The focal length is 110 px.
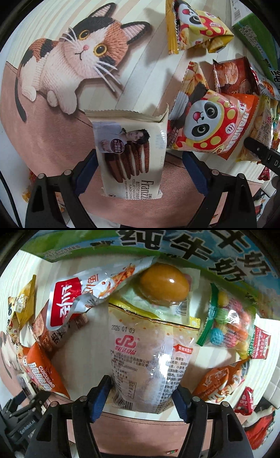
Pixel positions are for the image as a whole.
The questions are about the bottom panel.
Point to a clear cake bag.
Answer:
(149, 356)

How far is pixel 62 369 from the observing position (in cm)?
18.6

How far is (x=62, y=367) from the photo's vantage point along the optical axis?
7.29 inches

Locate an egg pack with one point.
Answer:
(164,286)
